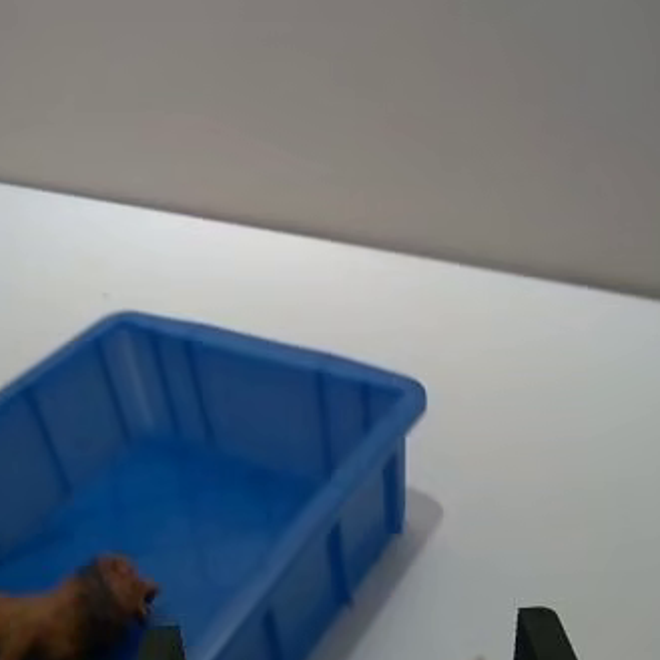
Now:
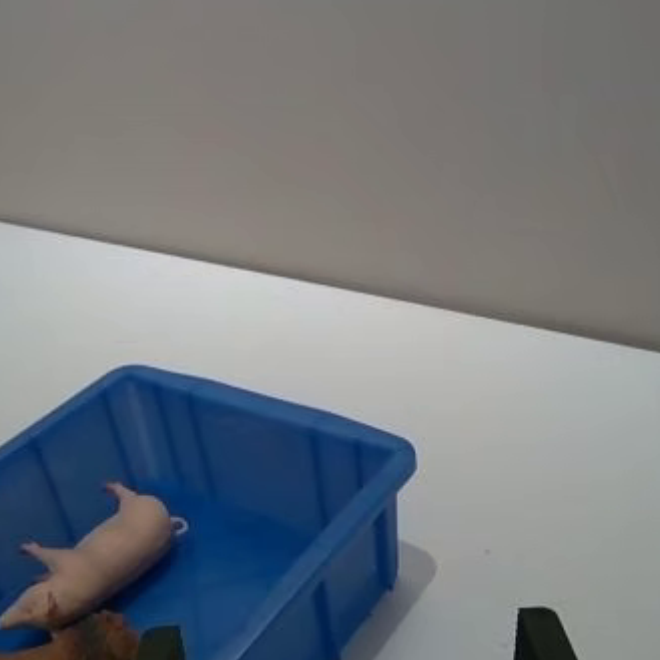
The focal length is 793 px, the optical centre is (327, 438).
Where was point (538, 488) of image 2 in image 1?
[542, 434]
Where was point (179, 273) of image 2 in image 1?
[163, 227]
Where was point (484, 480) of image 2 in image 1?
[487, 426]
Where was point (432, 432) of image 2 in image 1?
[431, 380]
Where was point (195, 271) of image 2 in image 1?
[180, 225]
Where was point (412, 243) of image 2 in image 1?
[404, 193]
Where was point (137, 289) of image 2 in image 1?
[120, 244]
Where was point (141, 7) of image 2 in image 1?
out of view
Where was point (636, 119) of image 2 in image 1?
[638, 59]
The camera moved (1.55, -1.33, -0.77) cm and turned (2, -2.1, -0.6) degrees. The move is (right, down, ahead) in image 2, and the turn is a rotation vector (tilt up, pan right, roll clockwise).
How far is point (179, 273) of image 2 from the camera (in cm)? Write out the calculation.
In image 1: (163, 227)
Lens distortion: small
With the camera's turn undone = (163, 227) rotated by (-2, 2.1, 0.6) degrees = (196, 256)
Shift in x = 196 − 179 = 17 px
Pixels from centre = 196 − 327 = -131 px
Depth = (focal length × move right − pixels from centre × move ahead) / shift = (793 × 1.55 − (-131) × (-0.77)) / 17 = (1229.15 − 100.87) / 17 = 1128.28 / 17 = 66.4 cm
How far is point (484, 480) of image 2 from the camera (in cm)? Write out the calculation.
In image 1: (487, 426)
Lens distortion: small
With the camera's turn undone = (487, 426) rotated by (-2, 2.1, 0.6) degrees = (517, 456)
Shift in x = 517 − 484 = 33 px
Pixels from centre = 517 − 327 = 190 px
Depth = (focal length × move right − pixels from centre × move ahead) / shift = (793 × 1.55 − 190 × (-0.77)) / 33 = (1229.15 − (-146.3)) / 33 = 1375.45 / 33 = 41.7 cm
